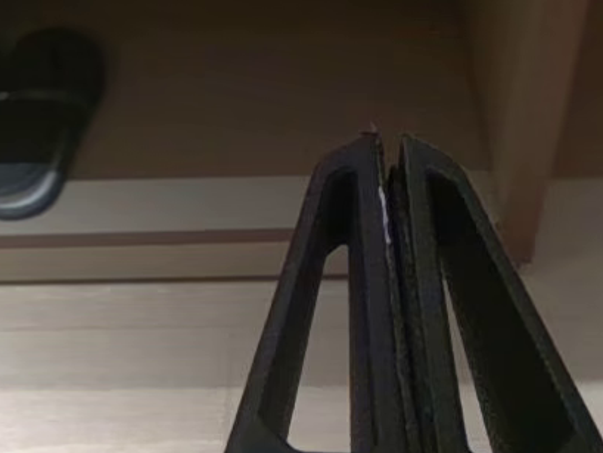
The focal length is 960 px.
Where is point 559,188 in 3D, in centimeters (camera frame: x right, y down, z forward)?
(28.2, -4.3, 104.4)

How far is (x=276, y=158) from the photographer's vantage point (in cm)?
98.5

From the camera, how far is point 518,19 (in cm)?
81.1

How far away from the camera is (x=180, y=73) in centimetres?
108.4

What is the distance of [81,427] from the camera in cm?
85.9

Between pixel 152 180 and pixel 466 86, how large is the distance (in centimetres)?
35.7

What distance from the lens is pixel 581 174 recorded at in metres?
1.059

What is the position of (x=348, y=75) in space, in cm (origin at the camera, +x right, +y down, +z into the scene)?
(5.4, -17.0, 107.0)

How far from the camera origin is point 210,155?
0.991 m

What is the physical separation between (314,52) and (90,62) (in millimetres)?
253

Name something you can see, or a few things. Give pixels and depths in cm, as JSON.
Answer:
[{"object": "cushioned bench", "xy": [213, 202], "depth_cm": 94.4}]

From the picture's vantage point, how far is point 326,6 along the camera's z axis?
115.9 centimetres

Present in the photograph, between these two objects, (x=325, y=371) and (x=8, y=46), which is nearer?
(x=325, y=371)

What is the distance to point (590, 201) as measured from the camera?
3.384ft

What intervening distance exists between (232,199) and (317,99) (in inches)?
6.77

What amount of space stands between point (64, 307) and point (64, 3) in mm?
427

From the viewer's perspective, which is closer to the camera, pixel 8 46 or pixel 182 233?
pixel 182 233
